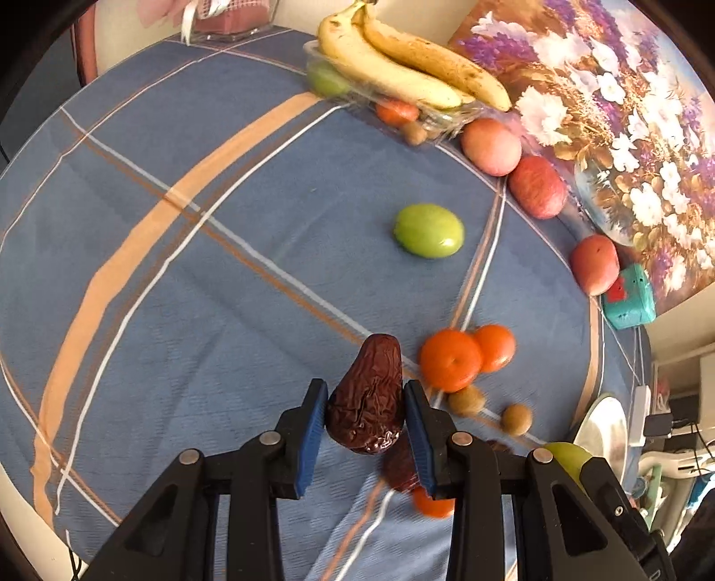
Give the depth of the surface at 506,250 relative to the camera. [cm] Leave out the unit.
23.7
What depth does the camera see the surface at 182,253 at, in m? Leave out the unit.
0.147
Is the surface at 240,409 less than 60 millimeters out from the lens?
No
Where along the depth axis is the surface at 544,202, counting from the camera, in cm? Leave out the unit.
24.8
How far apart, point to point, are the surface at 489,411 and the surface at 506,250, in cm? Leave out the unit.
15.3
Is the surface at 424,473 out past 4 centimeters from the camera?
Yes
